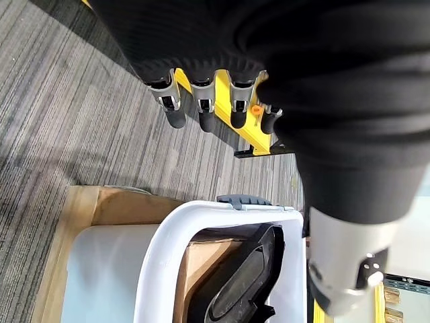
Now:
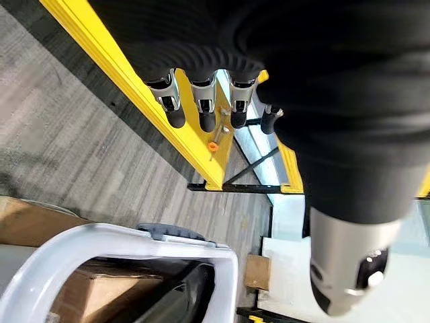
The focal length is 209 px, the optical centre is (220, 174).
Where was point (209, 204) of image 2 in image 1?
[257, 168]
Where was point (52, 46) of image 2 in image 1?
[93, 39]
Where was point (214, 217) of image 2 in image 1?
[264, 180]
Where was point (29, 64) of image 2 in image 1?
[80, 63]
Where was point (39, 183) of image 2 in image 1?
[114, 170]
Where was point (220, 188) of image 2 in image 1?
[267, 152]
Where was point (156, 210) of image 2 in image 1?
[211, 181]
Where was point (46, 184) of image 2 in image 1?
[119, 170]
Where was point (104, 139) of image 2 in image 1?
[156, 122]
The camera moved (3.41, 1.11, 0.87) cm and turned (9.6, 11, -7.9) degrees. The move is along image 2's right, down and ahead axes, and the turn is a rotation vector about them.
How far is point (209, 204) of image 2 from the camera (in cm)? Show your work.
Same point in image 1: (257, 168)
Lens distortion: small
Corrected for the turn = (257, 168) rotated by (-9.6, -11, 7.9) degrees = (215, 205)
Parallax in x = 215 - 209 = 6 px, too small to triangulate
Depth by eye ≈ 112.7 cm
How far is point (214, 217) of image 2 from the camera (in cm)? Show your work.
Same point in image 1: (264, 180)
Lens distortion: small
Corrected for the turn = (264, 180) rotated by (-9.6, -11, 7.9) degrees = (220, 218)
Parallax in x = 220 - 214 = 6 px, too small to triangulate
Depth by eye ≈ 117.0 cm
